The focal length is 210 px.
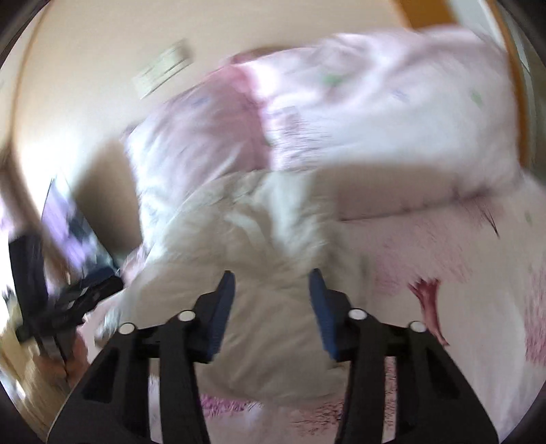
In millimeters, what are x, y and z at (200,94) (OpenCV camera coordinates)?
(-160, -286, 388)

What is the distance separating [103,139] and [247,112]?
65.4cm

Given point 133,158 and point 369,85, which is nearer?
point 369,85

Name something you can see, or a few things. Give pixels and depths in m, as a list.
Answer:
- pillows (375, 113): 0.263 m
- jacket (266, 246): 0.201 m

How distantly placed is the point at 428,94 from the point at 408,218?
0.21 meters

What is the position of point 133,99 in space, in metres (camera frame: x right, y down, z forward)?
(-0.444, -0.393, 0.478)

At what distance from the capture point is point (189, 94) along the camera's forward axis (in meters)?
0.40

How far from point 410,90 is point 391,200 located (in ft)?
0.62

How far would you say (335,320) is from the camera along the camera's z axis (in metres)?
0.07

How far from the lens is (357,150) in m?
0.30

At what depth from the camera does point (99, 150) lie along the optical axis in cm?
62.0

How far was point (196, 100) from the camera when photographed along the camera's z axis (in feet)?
1.29

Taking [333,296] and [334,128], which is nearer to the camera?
[333,296]

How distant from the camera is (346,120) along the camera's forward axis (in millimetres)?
293

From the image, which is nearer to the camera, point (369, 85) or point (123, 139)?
point (369, 85)

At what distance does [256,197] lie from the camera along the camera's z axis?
0.24 meters

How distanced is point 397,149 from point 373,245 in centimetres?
15.5

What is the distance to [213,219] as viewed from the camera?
23.5cm
